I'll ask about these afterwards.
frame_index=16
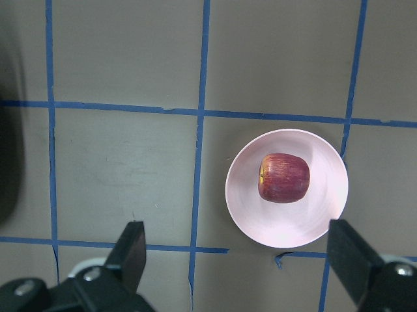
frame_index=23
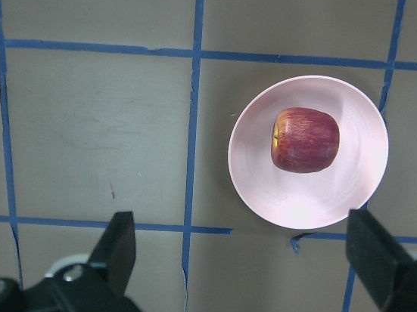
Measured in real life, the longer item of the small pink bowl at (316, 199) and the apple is the small pink bowl.
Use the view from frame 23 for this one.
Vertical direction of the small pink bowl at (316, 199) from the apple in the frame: down
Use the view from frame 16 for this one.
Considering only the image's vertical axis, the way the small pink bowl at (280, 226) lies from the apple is down.
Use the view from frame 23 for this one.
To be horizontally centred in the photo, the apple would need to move left.
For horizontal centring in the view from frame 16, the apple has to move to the left.
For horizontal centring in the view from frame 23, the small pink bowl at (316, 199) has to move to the left.
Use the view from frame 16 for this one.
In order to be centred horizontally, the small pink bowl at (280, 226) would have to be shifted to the left.
